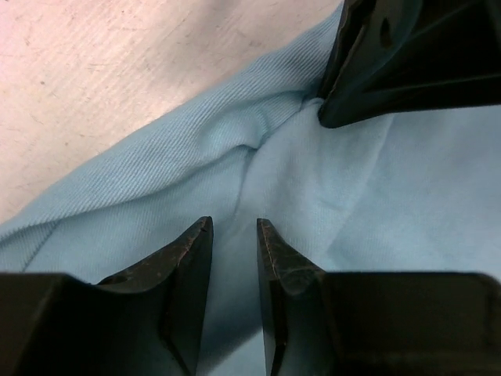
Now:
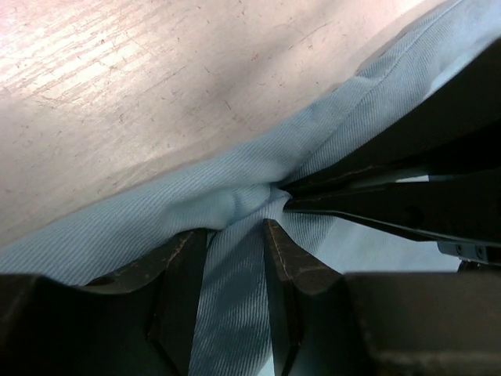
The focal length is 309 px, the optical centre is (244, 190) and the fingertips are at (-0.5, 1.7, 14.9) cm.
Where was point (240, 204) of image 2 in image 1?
[268, 117]
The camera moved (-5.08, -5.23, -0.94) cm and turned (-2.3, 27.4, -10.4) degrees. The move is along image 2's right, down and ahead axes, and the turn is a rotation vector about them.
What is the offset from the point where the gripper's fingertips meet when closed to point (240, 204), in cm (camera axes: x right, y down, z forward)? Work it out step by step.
In image 1: (268, 117)
Lens distortion: small
With the camera's turn undone = (268, 117) rotated by (2.3, -27.4, 10.4) degrees = (129, 90)
Shift in y = 90 - 204 = -114 px
Pixels from centre = 90 - 190 = -100 px
Depth = (focal length · move down - pixels from centre · move ahead) / shift = (309 · (-5.23) - (-100) · (-0.94)) / (-114) = (-1616.07 - 94) / (-114) = -1710.07 / (-114) = 15.0 cm
Right of the camera = (x - centre x) · depth / focal length = (240 - 244) · 15.0 / 309 = -0.2 cm
Down from the camera = (y - centre y) · depth / focal length = (204 - 190) · 15.0 / 309 = 0.7 cm
Offset = (right, down, depth) - fingertips = (-0.2, 0.7, 15.0) - (-0.5, 1.7, 14.9) = (0.3, -1.0, 0.1) cm
If I closed now, would that point be between the fingertips? maybe
